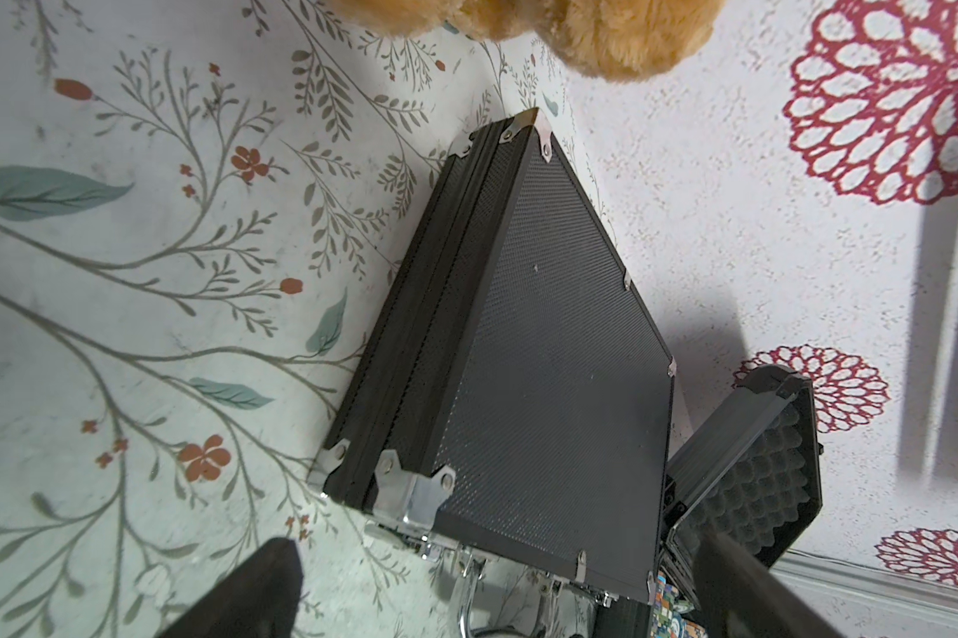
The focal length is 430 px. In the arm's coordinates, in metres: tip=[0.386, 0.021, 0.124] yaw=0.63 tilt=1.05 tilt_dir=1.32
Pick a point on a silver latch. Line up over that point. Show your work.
Silver latch: at (413, 495)
Spot straight below the gripper: (269, 480)
Gap right in the image ≈ 0.018 m
Gap up in the image ≈ 0.001 m
Image right, in the arm's axes = (cos(yaw), sin(yaw)) = (cos(0.63), sin(0.63)) = (0.808, 0.589)
Image up, in the arm's axes = (-sin(yaw), cos(yaw)) = (-0.589, 0.808)
Move = gap right · image right + gap up · image up = 0.018 · (0.808, 0.589) + 0.001 · (-0.589, 0.808) = (0.014, 0.011) m
New position = tip + move = (0.386, 0.021) + (0.014, 0.011) = (0.400, 0.032) m
Length of the move = √(0.014² + 0.011²) = 0.018 m
Lined up already (within 0.02 m)? 0.018 < 0.02, so yes
